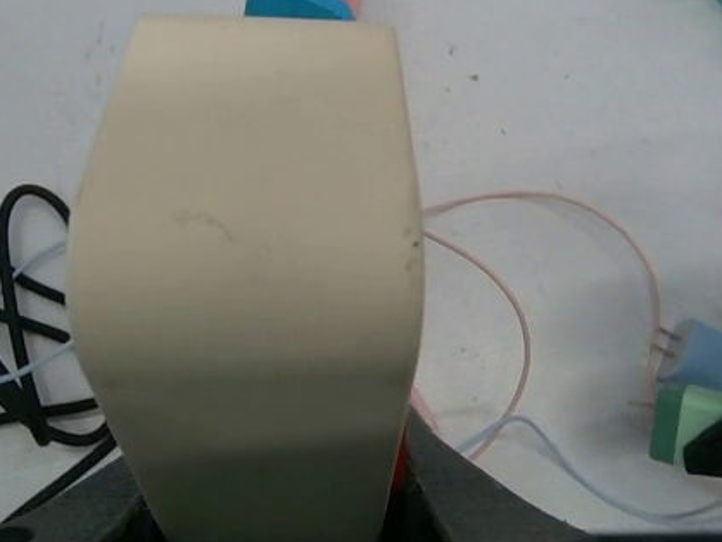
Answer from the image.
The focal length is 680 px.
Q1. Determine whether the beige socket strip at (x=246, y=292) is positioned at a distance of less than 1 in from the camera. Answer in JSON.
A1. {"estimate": false}

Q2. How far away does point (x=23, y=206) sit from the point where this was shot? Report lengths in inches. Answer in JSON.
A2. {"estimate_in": 16.1}

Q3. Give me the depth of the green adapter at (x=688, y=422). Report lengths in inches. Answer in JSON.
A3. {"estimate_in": 14.1}

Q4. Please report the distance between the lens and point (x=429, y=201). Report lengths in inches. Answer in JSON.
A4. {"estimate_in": 17.8}

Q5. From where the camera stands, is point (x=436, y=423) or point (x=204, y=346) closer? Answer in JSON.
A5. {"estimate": "point (x=204, y=346)"}

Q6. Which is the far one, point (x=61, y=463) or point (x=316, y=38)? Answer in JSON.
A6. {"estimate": "point (x=61, y=463)"}

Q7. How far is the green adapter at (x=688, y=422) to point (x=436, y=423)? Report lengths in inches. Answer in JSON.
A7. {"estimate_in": 5.4}

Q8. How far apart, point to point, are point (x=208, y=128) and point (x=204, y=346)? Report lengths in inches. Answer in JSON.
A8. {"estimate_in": 0.9}

